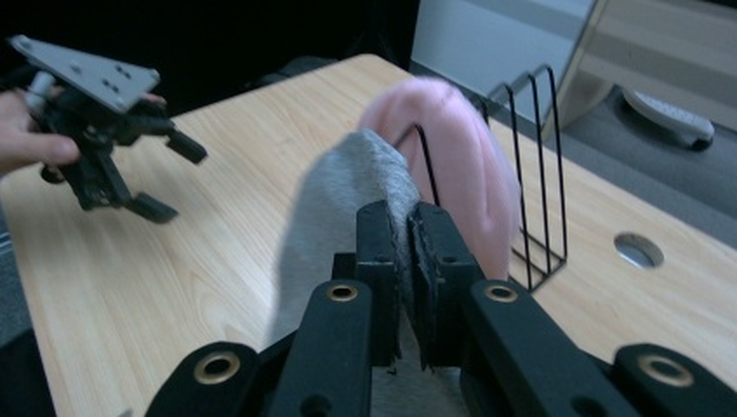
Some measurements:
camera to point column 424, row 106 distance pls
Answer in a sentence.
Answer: It's roughly 23.5 cm from the lens.
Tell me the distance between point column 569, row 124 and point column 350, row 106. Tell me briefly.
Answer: 140.3 cm or so.
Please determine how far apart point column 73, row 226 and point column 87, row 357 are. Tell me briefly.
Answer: Best guess: 16.6 cm.
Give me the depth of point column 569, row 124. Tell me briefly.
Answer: Depth: 164.1 cm.
